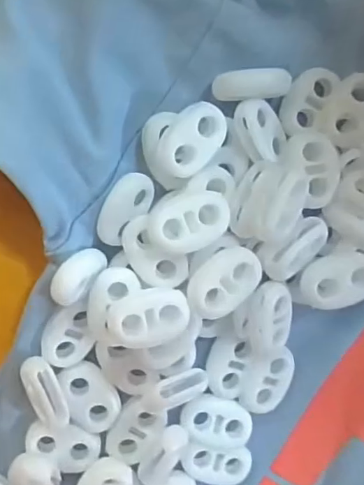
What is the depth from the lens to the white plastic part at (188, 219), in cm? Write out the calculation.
Edges: (146, 222), (229, 222)
Real size across the view ~ 2.3 cm
Size in pixels = 229 - 146 = 83 px
Focal length ~ 500 px
Distance = focal length * real size / size in pixels = 500 * 2.3 / 83 = 13.9 cm
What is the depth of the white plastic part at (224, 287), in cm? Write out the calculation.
Edges: (193, 310), (253, 253)
Real size across the view ~ 2.3 cm
Size in pixels = sqrt((253 - 193)**2 + (310 - 253)**2) = 83 px
Distance = focal length * real size / size in pixels = 500 * 2.3 / 83 = 13.9 cm
